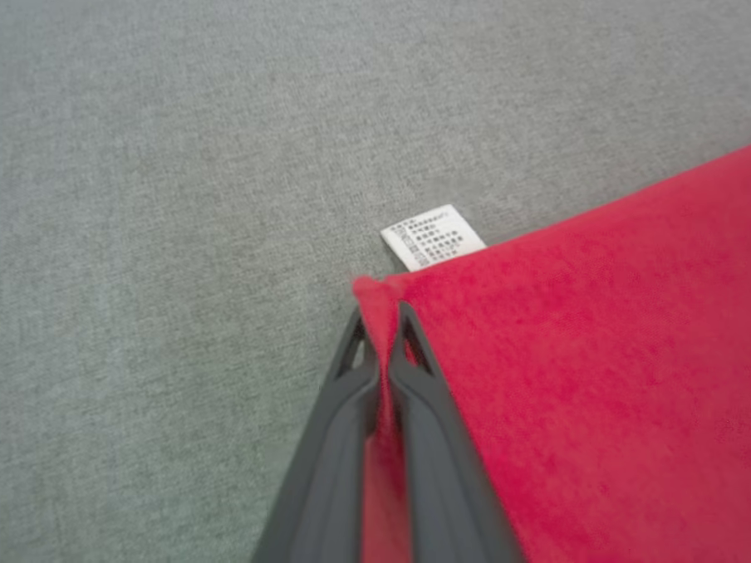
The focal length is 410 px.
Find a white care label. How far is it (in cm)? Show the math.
Position in the image: (432, 236)
Edges: (393, 252), (468, 225)
Span in the image = √((468 − 393)² + (252 − 225)²) = 80 px
Physical span ≈ 2.7 cm
Depth = focal length × physical span ÷ span in the image = 410 × 2.7 ÷ 80 = 13.8 cm
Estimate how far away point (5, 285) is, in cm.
12.7
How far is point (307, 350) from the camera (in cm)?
12.0
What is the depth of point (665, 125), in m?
0.153
